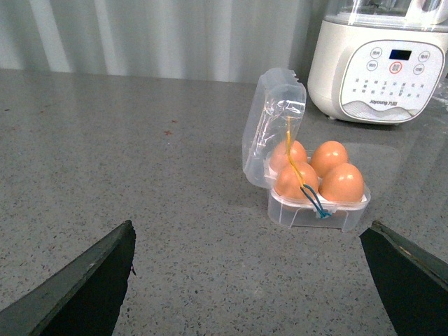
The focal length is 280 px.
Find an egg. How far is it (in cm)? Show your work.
Pixel: (343, 183)
Opposite edges: (321, 182), (363, 182)
Size in the image = 363 - 321 = 42 px
Physical size: about 3.8 cm
Distance from the camera = focal length * physical size / size in the image = 280 * 3.8 / 42 = 25.3 cm
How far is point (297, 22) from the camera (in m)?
0.660
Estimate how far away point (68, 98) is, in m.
0.582
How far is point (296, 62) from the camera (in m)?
0.706
